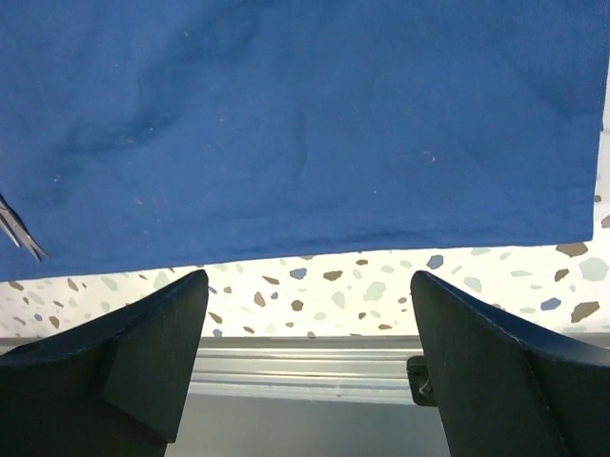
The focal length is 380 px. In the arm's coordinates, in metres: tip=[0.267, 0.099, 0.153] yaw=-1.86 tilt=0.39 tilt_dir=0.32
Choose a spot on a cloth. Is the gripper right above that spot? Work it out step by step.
Cloth: pixel (178, 132)
Spot straight below the gripper: (355, 161)
Gap right in the image ≈ -0.133 m
Gap up in the image ≈ 0.012 m
Image right, in the arm's axes = (cos(yaw), sin(yaw)) = (cos(-1.86), sin(-1.86)) = (-0.285, -0.958)
Image up, in the arm's axes = (-sin(yaw), cos(yaw)) = (0.958, -0.285)
Move = gap right × image right + gap up × image up = -0.133 × (-0.285, -0.958) + 0.012 × (0.958, -0.285) = (0.049, 0.124) m
New position = tip + move = (0.267, 0.099) + (0.049, 0.124) = (0.316, 0.223) m
Length of the move = √(0.049² + 0.124²) = 0.133 m
Lined up (within 0.02 m)? 0.133 ≥ 0.02, so no
